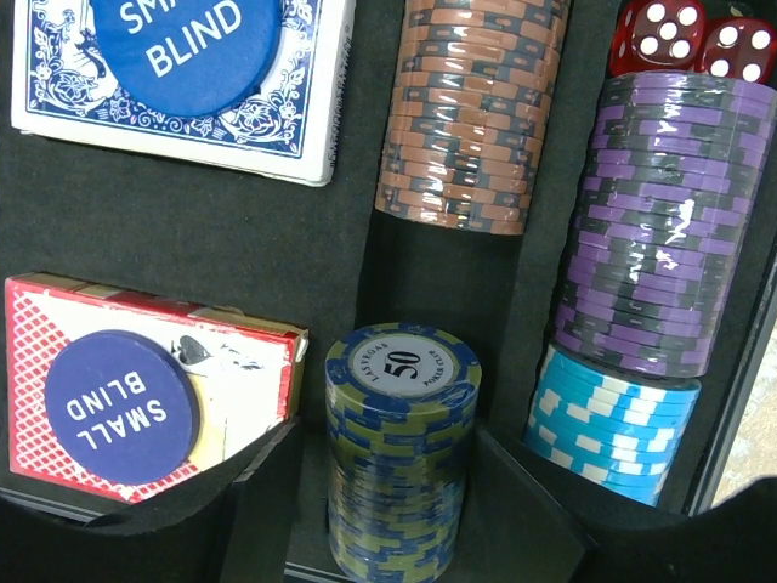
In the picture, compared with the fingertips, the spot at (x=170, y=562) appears lower.
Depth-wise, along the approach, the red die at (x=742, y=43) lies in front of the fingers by 5.0 centimeters.
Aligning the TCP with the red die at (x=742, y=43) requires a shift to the right.
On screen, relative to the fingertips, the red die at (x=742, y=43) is higher.
